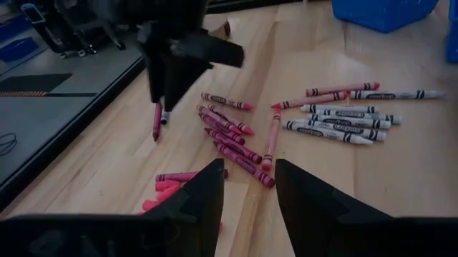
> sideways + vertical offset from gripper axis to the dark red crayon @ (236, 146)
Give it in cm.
0.4 to the left, then 4.9 down
